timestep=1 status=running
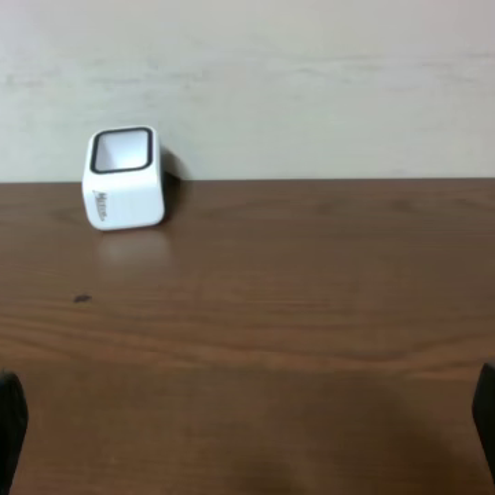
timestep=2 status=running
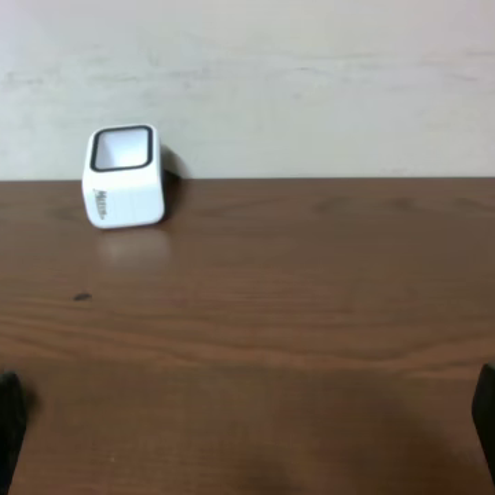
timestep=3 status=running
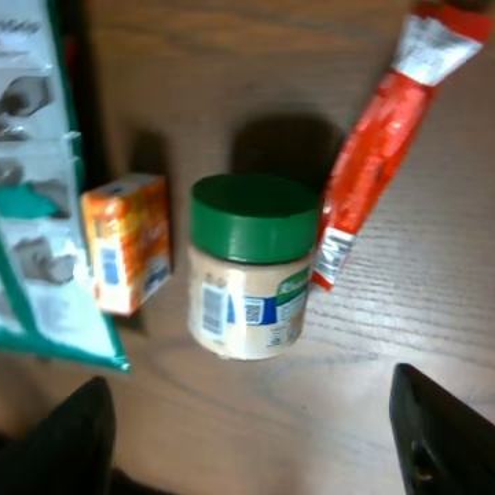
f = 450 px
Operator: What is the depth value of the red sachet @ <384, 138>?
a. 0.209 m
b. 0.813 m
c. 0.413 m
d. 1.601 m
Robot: a. 0.209 m
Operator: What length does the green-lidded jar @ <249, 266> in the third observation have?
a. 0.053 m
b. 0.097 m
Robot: b. 0.097 m
